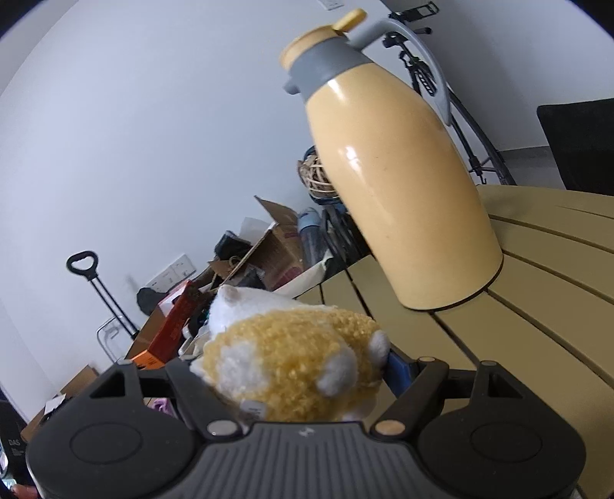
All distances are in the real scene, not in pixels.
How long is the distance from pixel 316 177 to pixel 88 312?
1350 millimetres

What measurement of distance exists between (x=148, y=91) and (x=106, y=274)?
2.949 feet

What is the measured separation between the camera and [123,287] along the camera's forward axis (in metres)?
1.166

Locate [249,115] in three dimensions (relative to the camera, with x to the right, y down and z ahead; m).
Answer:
(-0.241, -0.648, 0.999)

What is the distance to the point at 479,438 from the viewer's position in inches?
1.83

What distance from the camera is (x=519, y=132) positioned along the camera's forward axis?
1.519 m

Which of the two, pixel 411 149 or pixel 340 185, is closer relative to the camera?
pixel 411 149

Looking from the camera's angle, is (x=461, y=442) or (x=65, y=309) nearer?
(x=461, y=442)

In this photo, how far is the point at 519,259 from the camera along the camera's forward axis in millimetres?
250

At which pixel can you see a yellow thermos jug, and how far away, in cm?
(395,173), 22.8 cm

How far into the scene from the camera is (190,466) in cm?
4.2

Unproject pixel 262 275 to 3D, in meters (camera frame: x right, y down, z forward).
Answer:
(-0.125, -0.003, 0.752)

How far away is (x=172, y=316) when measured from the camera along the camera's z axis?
0.793 meters

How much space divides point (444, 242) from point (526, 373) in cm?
13.9

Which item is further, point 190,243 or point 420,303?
point 190,243

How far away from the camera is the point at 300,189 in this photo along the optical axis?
1.080 m

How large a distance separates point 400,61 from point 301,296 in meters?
1.087

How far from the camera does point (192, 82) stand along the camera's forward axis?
0.946 meters
